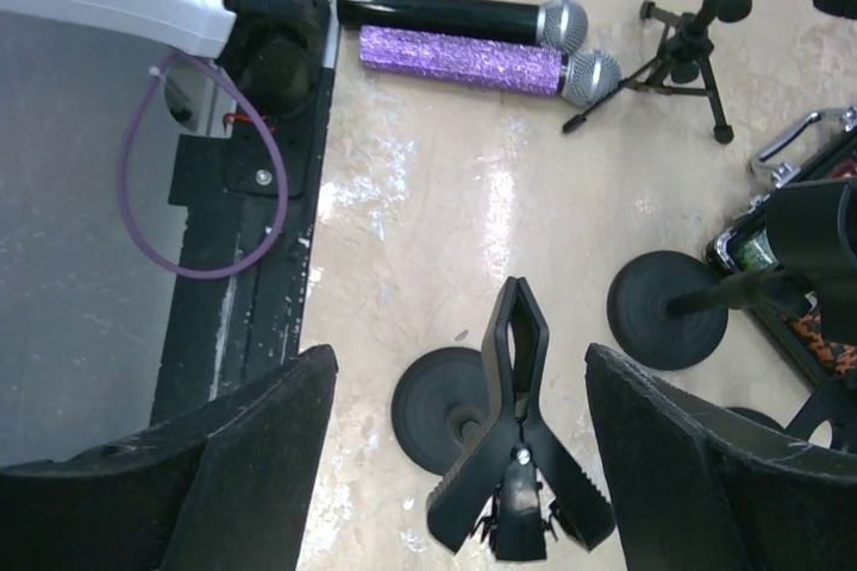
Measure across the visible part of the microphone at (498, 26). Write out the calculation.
Physical size ≈ 22.0 cm
Edges: (348, 26), (587, 26)
Apparent size = 587 − 348 = 239 px
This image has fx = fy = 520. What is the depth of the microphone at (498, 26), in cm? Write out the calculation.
Depth = focal length × physical size / apparent size = 520 × 22.0 / 239 = 47.9 cm
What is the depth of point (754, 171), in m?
0.504
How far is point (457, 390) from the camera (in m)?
0.443
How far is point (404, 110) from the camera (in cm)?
48.9
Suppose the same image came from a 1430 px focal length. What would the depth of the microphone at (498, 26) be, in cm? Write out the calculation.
Depth = focal length × physical size / apparent size = 1430 × 22.0 / 239 = 131.6 cm
